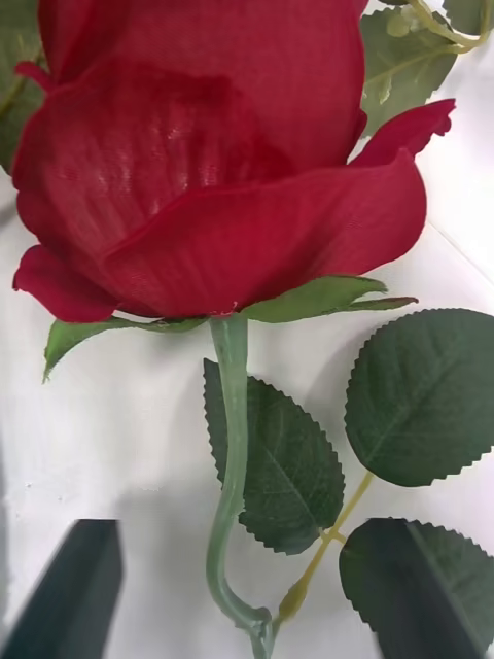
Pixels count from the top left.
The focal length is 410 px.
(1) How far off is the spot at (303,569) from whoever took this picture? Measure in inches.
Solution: 5.0
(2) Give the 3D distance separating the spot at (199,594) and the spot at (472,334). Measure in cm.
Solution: 11.1
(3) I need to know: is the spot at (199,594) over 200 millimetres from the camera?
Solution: no
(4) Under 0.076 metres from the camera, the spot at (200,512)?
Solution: no
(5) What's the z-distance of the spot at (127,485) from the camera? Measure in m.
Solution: 0.114
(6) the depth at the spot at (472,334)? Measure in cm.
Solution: 11.6
